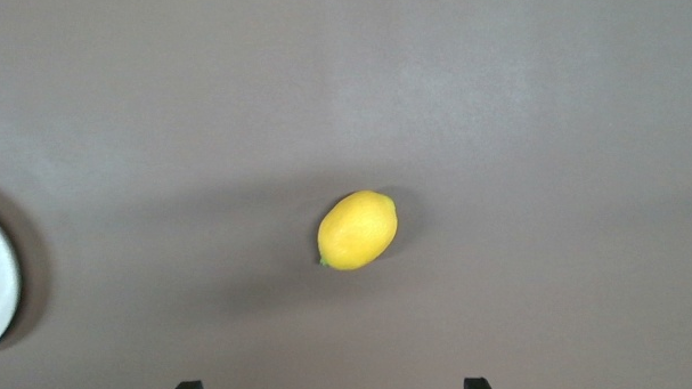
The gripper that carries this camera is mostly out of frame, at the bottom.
Can you tell me the distance from the gripper's fingers to the lemon, in millimetres? Format: JSON Answer: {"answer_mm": 228}
